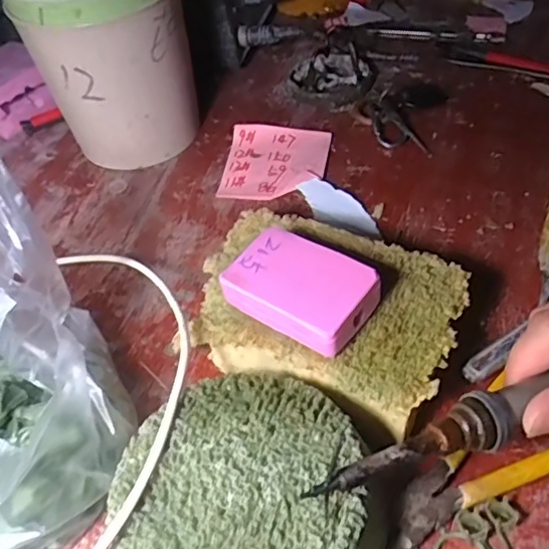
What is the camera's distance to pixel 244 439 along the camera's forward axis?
243mm

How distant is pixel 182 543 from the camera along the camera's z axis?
0.22 m

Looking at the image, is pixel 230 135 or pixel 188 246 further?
pixel 230 135

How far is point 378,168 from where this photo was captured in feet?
1.37

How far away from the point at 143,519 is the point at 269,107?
1.131ft

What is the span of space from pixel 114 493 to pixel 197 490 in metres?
0.04

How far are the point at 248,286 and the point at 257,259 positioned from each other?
1.7 centimetres

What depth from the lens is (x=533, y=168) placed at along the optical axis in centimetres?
40.0

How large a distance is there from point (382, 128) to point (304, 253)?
0.19m

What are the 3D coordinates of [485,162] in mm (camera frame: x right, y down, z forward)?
(149, -79, 408)

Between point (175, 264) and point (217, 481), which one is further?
point (175, 264)

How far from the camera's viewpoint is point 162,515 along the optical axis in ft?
0.76

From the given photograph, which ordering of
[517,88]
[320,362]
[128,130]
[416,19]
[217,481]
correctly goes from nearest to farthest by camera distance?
[217,481], [320,362], [128,130], [517,88], [416,19]

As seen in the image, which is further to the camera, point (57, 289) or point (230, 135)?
point (230, 135)

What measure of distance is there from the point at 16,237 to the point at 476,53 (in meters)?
0.40

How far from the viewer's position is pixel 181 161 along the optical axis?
450mm

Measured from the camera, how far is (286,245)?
0.29 metres

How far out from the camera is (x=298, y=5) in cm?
57.0

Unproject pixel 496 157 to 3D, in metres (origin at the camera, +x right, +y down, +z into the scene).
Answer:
(0.158, -0.083, 0.410)

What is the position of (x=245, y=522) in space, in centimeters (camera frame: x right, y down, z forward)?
(-1.0, 9.1, 22.3)

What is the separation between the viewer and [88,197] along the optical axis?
43.3cm

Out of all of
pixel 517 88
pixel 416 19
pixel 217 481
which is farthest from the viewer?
pixel 416 19

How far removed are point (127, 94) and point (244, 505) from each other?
0.28 metres
